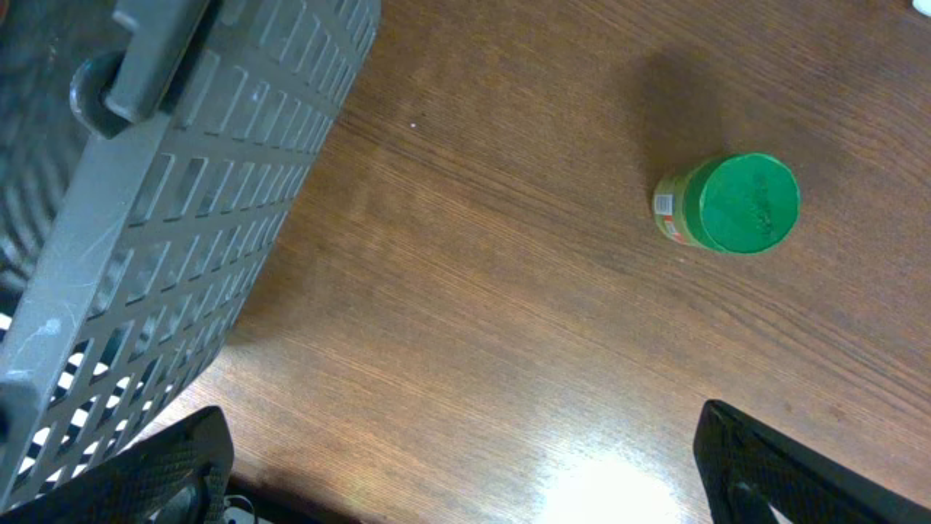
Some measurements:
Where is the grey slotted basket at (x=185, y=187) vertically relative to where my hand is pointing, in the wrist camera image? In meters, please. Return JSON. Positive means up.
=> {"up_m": 0.018}
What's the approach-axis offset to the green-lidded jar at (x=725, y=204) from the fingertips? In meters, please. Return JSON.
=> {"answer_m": 0.220}
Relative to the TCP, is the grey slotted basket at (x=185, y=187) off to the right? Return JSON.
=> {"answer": false}
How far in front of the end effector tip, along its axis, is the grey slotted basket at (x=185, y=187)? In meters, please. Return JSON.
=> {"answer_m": 0.106}
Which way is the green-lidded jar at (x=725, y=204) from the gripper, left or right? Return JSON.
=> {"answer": "right"}
